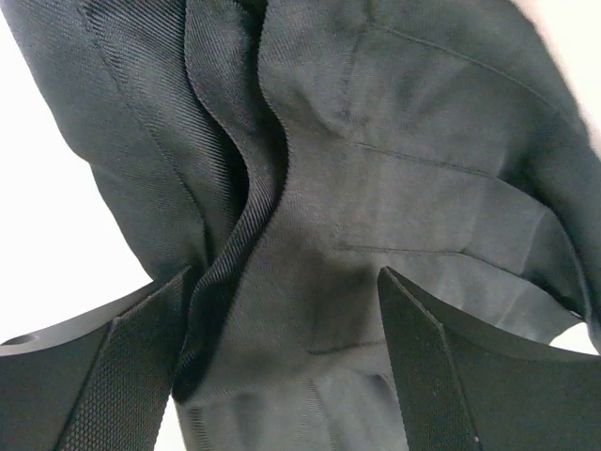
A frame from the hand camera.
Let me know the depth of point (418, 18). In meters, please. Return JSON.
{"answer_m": 0.125}
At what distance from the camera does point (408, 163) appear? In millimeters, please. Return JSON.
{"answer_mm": 150}
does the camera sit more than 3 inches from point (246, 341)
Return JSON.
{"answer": true}
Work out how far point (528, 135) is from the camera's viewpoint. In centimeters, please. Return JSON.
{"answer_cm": 17.1}
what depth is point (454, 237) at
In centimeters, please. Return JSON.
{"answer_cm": 17.9}
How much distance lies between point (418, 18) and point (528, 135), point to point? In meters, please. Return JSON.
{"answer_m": 0.086}
